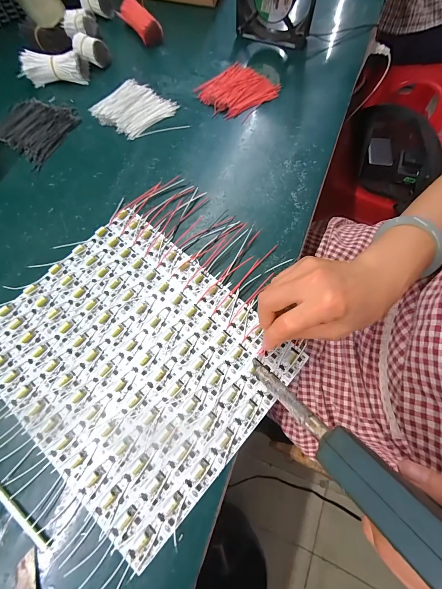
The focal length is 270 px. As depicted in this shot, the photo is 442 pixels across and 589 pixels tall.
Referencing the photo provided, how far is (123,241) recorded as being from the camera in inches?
13.47

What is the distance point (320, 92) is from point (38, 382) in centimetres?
55.3

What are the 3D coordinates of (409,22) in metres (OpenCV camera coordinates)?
(0.494, -0.716, 0.716)

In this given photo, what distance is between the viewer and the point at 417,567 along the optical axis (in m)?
0.124

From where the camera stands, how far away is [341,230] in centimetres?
43.3

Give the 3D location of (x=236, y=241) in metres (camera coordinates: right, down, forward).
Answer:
(0.019, -0.065, 0.333)

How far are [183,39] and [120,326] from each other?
512mm

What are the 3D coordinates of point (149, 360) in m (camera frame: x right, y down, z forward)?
(-0.076, 0.070, 0.290)

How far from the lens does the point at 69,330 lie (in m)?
0.300

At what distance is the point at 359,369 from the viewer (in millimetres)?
335

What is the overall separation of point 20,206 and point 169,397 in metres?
0.319

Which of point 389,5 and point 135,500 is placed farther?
point 389,5

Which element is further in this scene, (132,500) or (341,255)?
(341,255)

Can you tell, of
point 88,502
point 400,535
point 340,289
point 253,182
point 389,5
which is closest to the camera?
point 400,535

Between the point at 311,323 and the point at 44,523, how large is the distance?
291 mm

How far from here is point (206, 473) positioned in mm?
255

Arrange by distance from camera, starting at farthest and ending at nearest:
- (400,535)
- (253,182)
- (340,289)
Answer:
(253,182)
(340,289)
(400,535)

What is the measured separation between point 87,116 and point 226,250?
31.8 centimetres

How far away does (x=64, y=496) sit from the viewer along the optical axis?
24.8cm

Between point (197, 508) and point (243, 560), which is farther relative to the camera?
point (243, 560)

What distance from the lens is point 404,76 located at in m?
0.897

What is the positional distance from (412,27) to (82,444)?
1.161 m

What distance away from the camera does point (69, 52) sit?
0.418 meters
